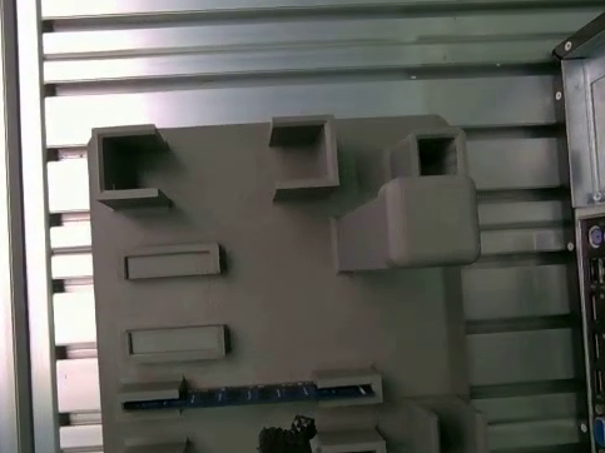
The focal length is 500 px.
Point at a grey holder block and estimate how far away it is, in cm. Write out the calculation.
Position in the image: (449, 429)
Edge pixels: (412, 438), (486, 430)
Size in pixels = √((486 - 412)² + (438 - 430)²) = 74 px
Physical size ≈ 3.8 cm
Distance from the camera = focal length · physical size / size in pixels = 500 · 3.8 / 74 = 25.7 cm
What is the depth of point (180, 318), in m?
0.290
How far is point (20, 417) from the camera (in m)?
0.295
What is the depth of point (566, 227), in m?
0.305
